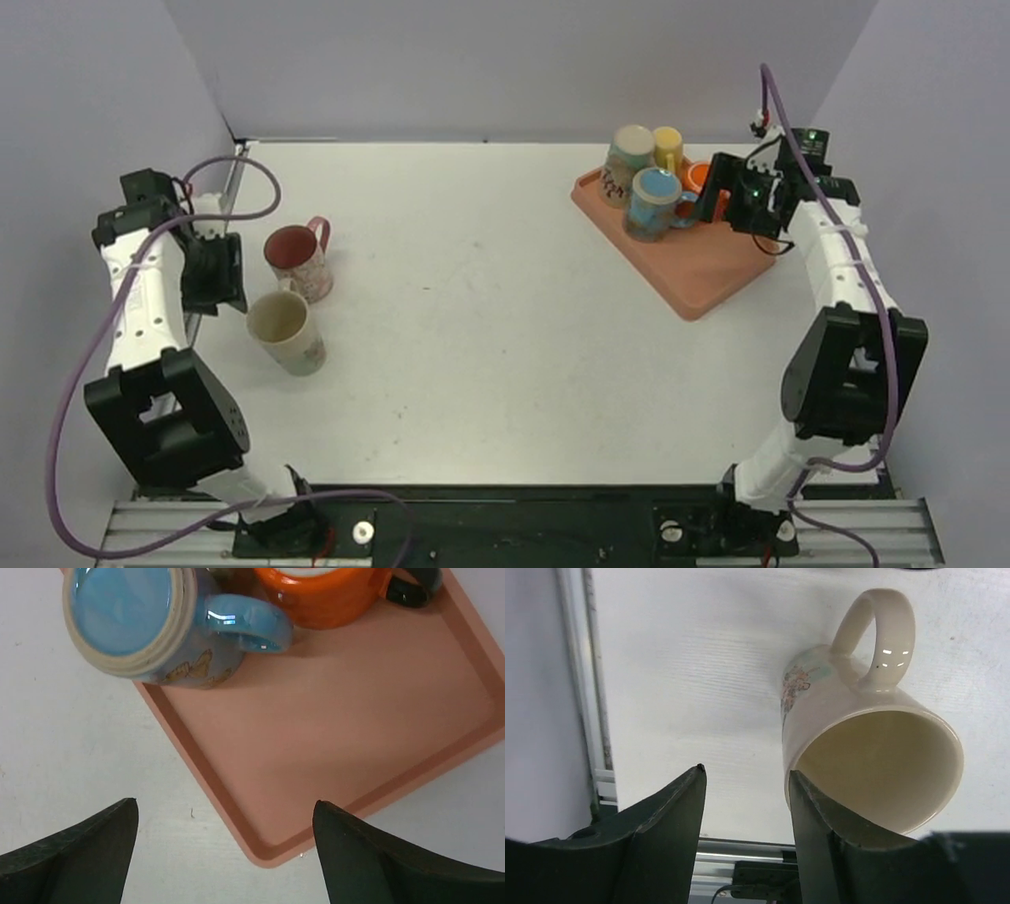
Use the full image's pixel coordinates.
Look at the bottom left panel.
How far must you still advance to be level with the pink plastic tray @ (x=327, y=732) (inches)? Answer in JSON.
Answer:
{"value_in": 4}
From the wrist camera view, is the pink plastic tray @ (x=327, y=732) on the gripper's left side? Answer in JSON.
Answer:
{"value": false}
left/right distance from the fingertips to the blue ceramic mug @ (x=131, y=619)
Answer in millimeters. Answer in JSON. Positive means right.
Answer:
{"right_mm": -51}
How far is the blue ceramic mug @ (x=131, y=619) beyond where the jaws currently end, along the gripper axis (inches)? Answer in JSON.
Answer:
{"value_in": 4}
